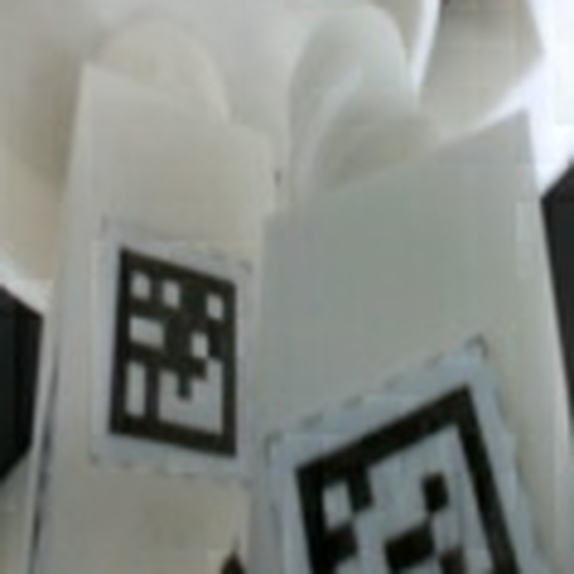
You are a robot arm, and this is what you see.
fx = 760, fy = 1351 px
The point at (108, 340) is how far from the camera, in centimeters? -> Close to 12.5cm.
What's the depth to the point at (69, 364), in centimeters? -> Somewhere near 12.1cm.
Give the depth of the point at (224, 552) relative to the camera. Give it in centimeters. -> 11.9cm, roughly.
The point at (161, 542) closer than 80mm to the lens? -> No.
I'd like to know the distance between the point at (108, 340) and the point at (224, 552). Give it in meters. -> Approximately 0.027m.
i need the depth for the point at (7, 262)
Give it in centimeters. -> Depth: 15.4cm.
